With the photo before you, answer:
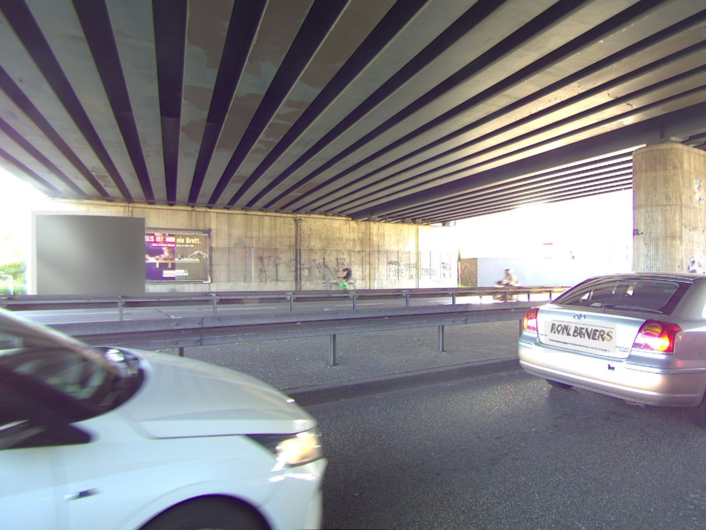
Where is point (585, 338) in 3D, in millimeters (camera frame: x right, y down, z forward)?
(2326, 705, 4371)

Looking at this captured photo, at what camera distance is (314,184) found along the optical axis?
22.1 metres

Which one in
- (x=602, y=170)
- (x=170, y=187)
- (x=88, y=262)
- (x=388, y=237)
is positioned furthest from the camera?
(x=388, y=237)

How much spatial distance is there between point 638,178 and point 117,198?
22950 mm

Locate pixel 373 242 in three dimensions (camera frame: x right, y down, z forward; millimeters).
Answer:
(1398, -1534, 30520)

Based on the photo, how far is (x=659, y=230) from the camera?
12.2 m

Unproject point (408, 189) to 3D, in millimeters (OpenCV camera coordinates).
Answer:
(2750, -3598, 21495)

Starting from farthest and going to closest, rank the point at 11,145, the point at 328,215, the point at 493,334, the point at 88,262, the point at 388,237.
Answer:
the point at 388,237
the point at 328,215
the point at 88,262
the point at 11,145
the point at 493,334

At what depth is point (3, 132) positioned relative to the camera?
1229 cm

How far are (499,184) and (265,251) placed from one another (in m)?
13.9

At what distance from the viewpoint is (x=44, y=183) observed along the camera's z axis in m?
20.9

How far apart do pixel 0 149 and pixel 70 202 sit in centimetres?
604

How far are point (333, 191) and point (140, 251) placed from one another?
10699 millimetres

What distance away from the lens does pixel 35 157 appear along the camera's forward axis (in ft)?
50.3

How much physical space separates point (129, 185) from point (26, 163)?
446cm

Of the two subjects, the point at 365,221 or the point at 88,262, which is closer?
the point at 88,262

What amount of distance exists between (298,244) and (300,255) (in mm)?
699

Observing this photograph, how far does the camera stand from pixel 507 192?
74.9ft

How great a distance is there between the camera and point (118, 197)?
22873mm

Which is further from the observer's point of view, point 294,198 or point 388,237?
point 388,237

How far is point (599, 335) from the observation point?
4230 mm

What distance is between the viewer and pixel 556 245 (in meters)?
68.3

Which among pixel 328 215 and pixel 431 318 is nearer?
pixel 431 318
